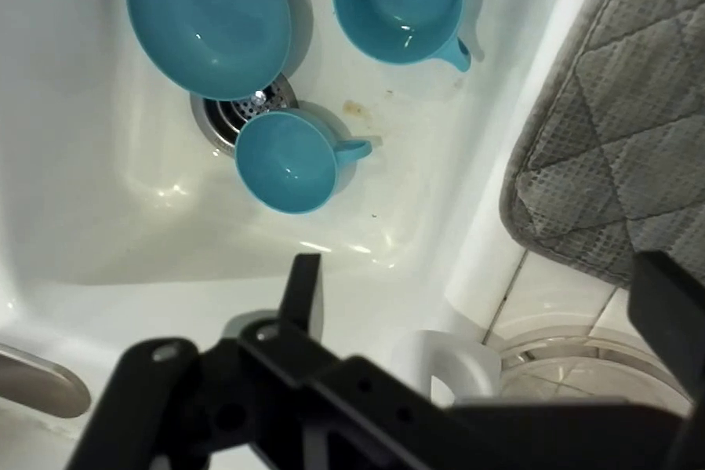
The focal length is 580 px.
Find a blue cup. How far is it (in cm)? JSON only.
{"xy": [286, 162], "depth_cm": 55.0}
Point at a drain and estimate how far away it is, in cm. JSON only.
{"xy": [216, 126], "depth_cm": 56.5}
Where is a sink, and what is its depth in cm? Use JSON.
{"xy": [62, 228], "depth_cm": 53.0}
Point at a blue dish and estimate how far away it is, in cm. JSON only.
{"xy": [208, 9], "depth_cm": 49.6}
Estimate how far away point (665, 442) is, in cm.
8.7
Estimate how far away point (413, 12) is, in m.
0.458
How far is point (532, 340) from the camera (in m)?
0.367
